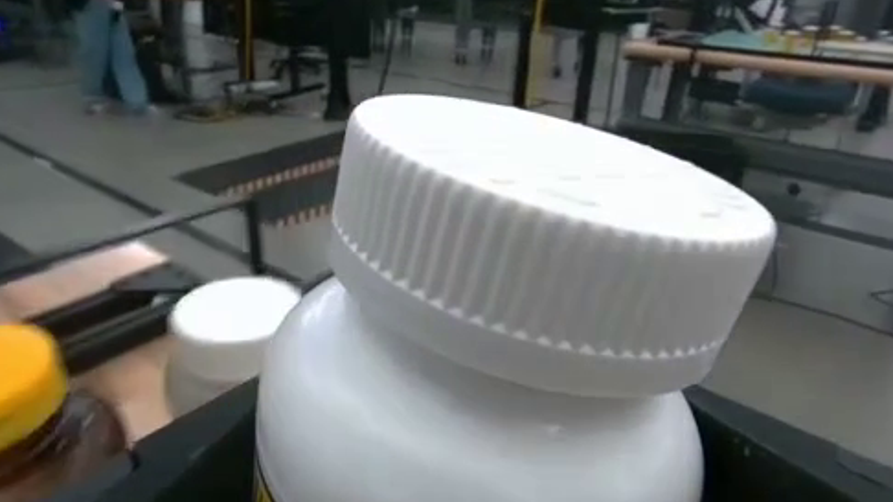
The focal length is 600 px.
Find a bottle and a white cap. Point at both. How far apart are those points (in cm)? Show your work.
Bottle: at (478, 444), depth ~ 6.8 cm
White cap: at (228, 315), depth ~ 23.0 cm
Offset in the image plane ~ 7.9 cm
Depth offset = 23.0 - 6.8 = 16.2 cm
Straight-line distance = sqrt(offset in the image plane**2 + depth offset**2) = sqrt(7.9**2 + 16.2**2) = 18.0 cm
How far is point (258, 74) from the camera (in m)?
4.35
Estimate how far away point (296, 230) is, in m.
2.65
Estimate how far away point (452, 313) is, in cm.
6.2
